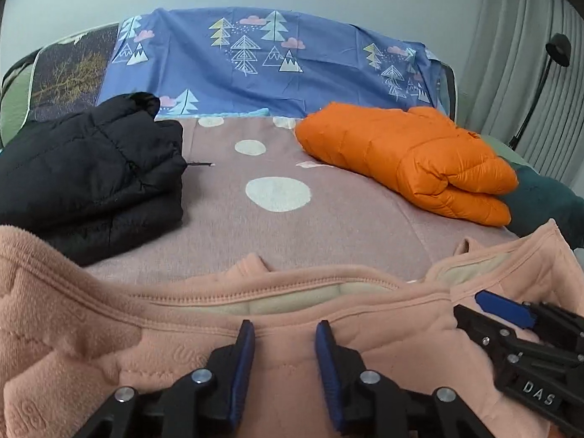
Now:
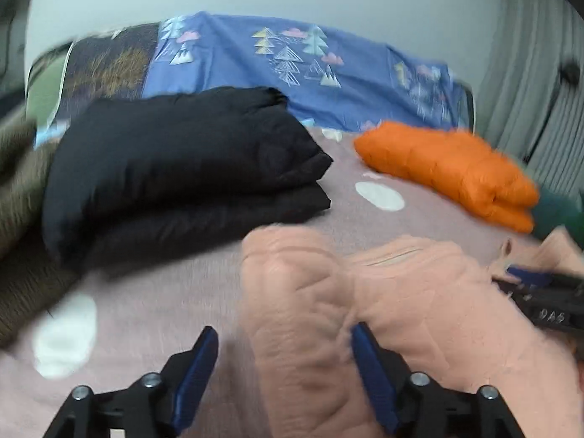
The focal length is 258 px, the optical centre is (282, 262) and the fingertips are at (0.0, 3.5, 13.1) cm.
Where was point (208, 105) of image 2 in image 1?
[64, 131]
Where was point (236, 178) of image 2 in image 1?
[64, 209]
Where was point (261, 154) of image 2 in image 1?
[93, 177]
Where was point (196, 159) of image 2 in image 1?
[22, 200]
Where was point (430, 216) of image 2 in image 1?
[343, 215]
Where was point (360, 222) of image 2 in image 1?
[225, 232]
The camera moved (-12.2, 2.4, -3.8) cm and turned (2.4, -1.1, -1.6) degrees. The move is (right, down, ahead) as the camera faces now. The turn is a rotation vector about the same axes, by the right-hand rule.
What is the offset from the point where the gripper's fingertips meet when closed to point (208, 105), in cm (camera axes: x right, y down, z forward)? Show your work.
In image 1: (64, 131)
Lens distortion: too large to triangulate
Depth ~ 20.3 cm
Right of the camera ~ -6.9 cm
Down from the camera ~ -14.8 cm
From the fingertips = (right, down, depth) - fingertips = (-6.9, -14.8, 20.3) - (0.0, 3.5, 13.1) = (-6.9, -18.3, 7.2) cm
Between the fingers? no
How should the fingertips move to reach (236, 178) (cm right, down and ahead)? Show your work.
In image 1: (64, 209)
Lens distortion: too large to triangulate
Depth ~ 17.8 cm
Right of the camera ~ -3.3 cm
Down from the camera ~ -6.1 cm
From the fingertips = (right, down, depth) - fingertips = (-3.3, -6.1, 17.8) - (0.0, 3.5, 13.1) = (-3.3, -9.6, 4.7) cm
Between the fingers? no
